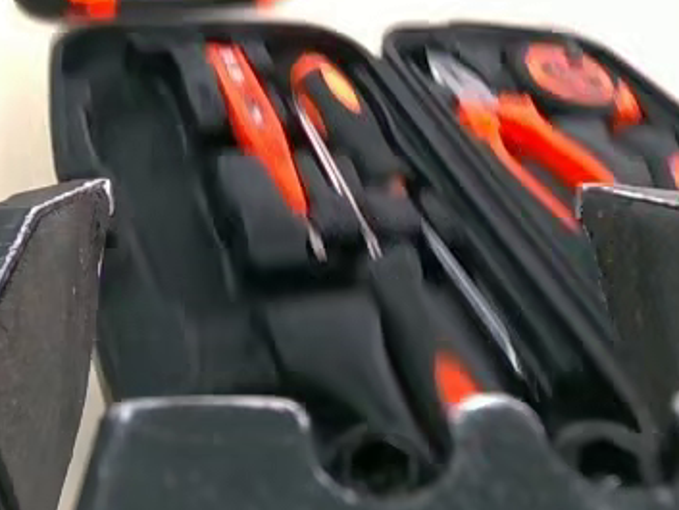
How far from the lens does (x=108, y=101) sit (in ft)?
0.943

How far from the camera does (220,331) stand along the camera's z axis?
0.712 ft

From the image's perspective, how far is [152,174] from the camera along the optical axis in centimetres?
26.8

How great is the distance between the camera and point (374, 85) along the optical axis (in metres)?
0.325

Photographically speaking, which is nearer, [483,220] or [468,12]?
[483,220]

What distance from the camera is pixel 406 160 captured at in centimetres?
29.4

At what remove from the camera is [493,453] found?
5.0 centimetres

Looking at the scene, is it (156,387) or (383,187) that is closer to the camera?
(156,387)

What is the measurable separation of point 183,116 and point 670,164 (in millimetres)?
202

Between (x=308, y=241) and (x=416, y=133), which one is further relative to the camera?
(x=416, y=133)

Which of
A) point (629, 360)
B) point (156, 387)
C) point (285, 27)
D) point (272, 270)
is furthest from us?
point (285, 27)

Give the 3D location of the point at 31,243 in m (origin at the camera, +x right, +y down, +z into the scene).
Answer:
(-0.030, -0.001, 0.073)

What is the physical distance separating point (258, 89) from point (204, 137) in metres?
0.031

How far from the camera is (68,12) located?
0.348m

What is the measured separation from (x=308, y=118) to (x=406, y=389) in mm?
131

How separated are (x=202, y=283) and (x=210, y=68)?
0.372ft

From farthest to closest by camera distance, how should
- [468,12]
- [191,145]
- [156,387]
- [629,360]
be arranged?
[468,12]
[191,145]
[156,387]
[629,360]

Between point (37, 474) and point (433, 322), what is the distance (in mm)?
164

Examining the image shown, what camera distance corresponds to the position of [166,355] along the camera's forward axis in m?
0.199

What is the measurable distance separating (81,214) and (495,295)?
0.596ft

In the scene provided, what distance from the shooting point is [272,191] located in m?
0.255

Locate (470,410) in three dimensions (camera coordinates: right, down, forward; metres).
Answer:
(0.009, 0.011, 0.054)

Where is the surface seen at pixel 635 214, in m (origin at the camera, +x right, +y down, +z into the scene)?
(0.035, -0.005, 0.090)
